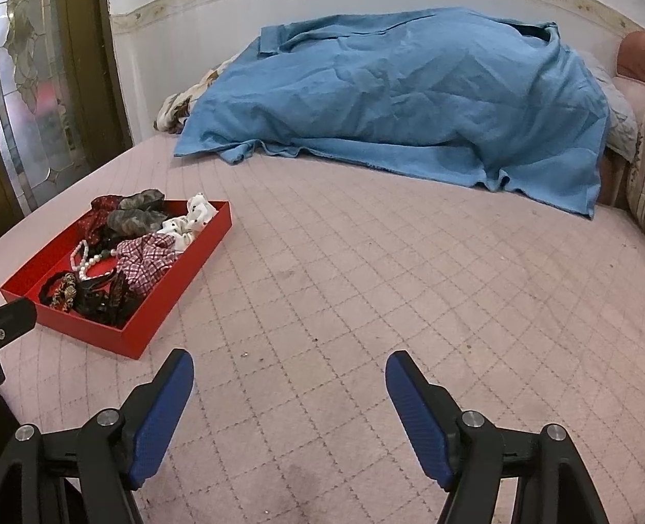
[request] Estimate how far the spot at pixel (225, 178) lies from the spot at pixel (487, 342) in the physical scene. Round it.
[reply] 50 centimeters.
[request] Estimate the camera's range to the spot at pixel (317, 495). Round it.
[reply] 15 centimeters.
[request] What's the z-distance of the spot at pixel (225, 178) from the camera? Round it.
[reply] 56 centimeters.
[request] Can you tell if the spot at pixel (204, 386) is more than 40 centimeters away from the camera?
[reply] No.
